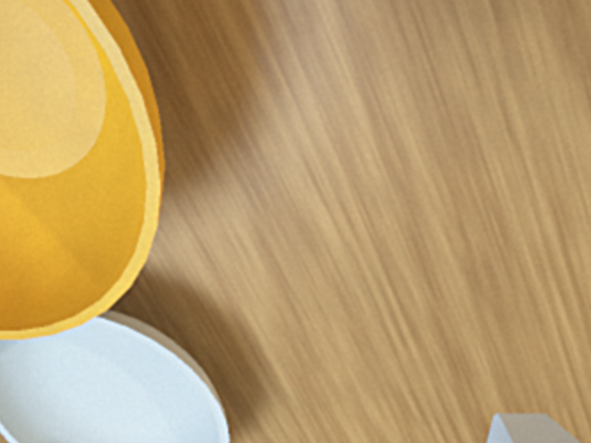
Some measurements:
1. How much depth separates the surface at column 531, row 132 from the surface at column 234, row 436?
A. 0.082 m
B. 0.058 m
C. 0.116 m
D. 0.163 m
A
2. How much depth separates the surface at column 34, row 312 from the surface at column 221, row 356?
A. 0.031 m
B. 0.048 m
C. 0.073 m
B
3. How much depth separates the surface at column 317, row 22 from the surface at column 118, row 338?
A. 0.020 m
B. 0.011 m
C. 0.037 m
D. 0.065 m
D
